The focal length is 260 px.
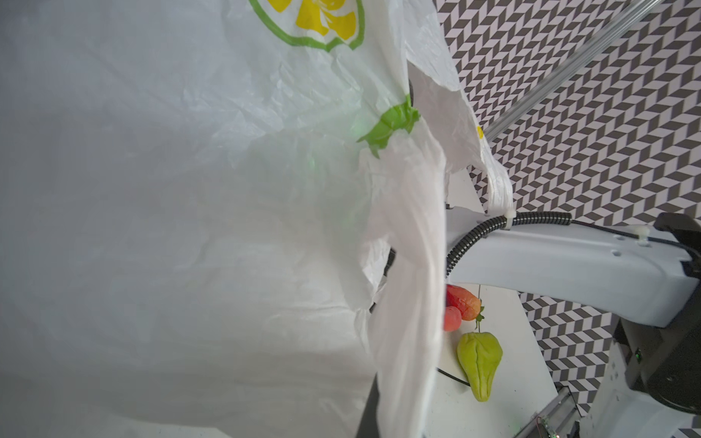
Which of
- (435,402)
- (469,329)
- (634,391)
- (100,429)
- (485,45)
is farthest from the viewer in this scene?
(485,45)

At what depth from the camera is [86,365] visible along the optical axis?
0.171m

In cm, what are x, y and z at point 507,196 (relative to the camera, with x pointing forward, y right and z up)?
(19.7, 12.6, 1.7)

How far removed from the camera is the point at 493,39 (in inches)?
22.14

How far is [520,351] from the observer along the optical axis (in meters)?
0.548

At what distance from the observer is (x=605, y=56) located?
1.965 feet

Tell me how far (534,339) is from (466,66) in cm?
65.0

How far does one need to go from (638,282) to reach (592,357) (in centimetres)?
55.3

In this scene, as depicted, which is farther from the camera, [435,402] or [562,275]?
[435,402]

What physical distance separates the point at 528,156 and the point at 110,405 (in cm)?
93.7

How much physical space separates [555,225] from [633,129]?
0.615 metres

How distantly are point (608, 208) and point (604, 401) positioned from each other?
1.720 feet

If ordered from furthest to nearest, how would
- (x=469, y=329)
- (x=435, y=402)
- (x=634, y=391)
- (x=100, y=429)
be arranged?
(x=469, y=329) > (x=435, y=402) > (x=634, y=391) > (x=100, y=429)

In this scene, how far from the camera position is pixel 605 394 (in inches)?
9.99

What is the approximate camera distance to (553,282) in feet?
0.663

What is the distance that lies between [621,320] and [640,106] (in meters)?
0.612

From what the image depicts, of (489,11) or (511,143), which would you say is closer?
(489,11)

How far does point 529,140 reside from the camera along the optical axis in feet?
2.424

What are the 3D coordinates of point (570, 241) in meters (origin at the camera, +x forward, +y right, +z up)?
(0.192, 0.172, -0.016)

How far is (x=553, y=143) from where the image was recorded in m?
0.691

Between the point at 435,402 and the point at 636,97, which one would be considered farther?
the point at 636,97

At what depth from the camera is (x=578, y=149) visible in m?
0.638

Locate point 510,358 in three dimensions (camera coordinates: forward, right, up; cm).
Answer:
(50.7, 32.5, -26.3)
